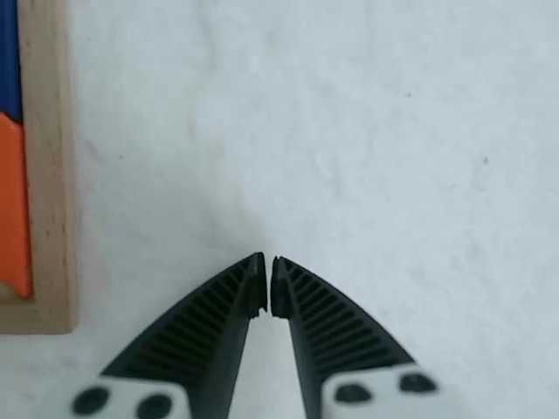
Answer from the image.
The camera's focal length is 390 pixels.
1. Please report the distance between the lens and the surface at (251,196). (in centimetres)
12.4 centimetres
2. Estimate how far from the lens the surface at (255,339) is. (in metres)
0.131 metres
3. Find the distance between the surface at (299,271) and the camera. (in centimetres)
11.6 centimetres
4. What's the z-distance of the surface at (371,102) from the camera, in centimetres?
12.3 centimetres
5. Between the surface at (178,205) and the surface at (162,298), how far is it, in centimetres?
3.0 centimetres
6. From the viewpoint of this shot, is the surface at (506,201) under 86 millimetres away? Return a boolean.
false
